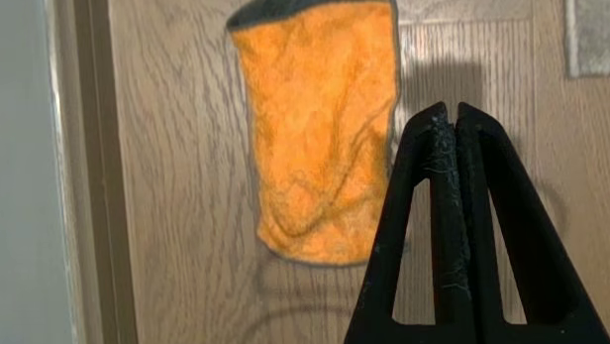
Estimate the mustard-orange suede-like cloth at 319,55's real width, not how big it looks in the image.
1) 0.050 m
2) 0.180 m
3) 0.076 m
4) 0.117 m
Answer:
4)
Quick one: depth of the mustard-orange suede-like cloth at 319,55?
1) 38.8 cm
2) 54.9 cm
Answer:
2)
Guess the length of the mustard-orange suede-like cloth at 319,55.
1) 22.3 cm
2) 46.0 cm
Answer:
1)
